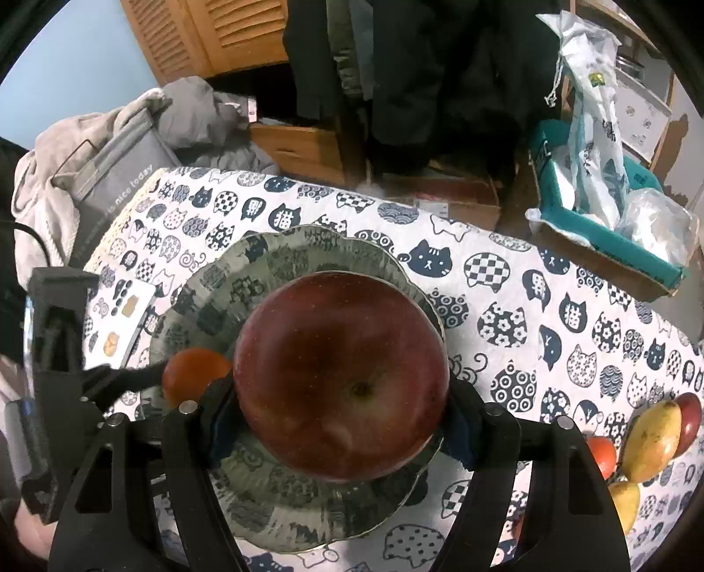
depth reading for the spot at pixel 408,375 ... 69 mm.
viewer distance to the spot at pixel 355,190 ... 788 mm.
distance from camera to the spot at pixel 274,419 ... 67 mm.
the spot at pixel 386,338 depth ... 70 mm.
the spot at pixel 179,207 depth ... 337 mm.
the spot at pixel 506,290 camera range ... 187 mm.
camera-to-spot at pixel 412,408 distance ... 67 mm.
